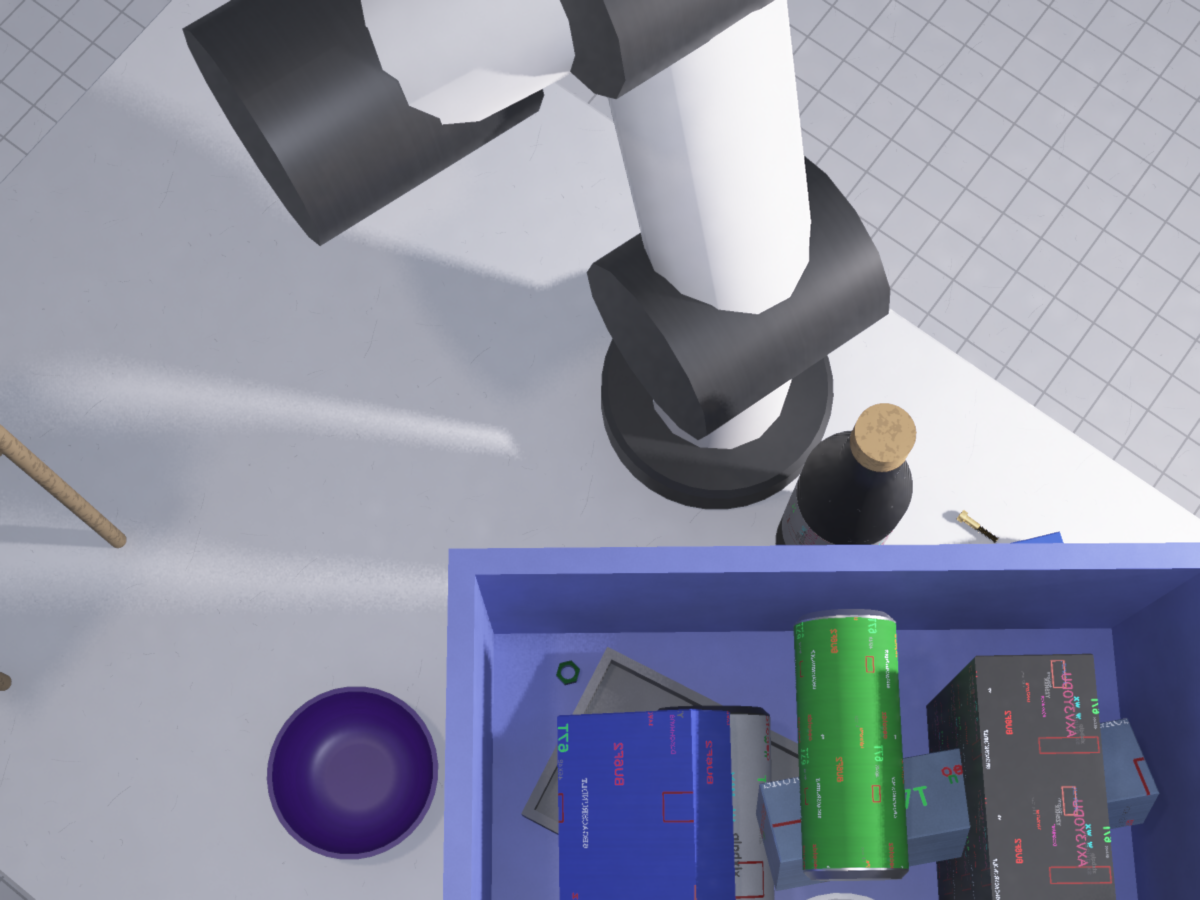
Can you tell how far the bowl located at [352, 772] is from the camera in inches? Tell me briefly.
It's 39.2 inches away.

Can you tell how far the nut located at [562, 667] is from the camera in inches? Tell me briefly.
It's 39.7 inches away.

Can you tell how far the surface at [556, 800] is from the camera in inches? Tell me briefly.
It's 39.0 inches away.

Can you tell how far the surface at [277, 719] is from the camera in inches? Tell me briefly.
It's 39.7 inches away.

Can you tell how far the bottle located at [853, 483] is from the camera in inches? Tell me briefly.
It's 33.9 inches away.

Can you tell how far the bolt located at [976, 525] is from the camera in inches? Tell me briefly.
It's 40.8 inches away.

